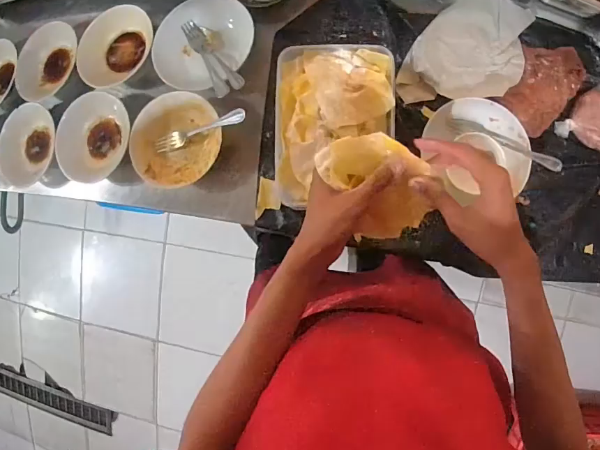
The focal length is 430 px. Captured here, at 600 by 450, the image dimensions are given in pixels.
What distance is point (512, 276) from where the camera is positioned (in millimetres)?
405

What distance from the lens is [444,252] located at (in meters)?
0.666

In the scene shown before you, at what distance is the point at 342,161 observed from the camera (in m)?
0.441

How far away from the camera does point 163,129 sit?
26.65 inches

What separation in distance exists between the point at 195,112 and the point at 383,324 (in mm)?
450

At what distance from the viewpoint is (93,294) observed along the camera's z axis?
1.674 metres

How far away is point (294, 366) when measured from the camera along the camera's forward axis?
415 mm

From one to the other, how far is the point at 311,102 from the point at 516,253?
0.342m

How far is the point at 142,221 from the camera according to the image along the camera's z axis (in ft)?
5.369

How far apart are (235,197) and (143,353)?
124.8 centimetres

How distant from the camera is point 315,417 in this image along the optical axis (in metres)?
0.331

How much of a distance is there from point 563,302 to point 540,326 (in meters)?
1.348

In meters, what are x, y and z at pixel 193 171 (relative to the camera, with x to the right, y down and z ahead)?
(-0.167, -0.088, 0.663)

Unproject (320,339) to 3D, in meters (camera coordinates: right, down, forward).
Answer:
(0.021, 0.122, 0.448)

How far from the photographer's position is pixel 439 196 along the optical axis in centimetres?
42.1

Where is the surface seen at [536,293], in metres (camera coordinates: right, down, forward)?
(0.248, 0.066, 0.399)
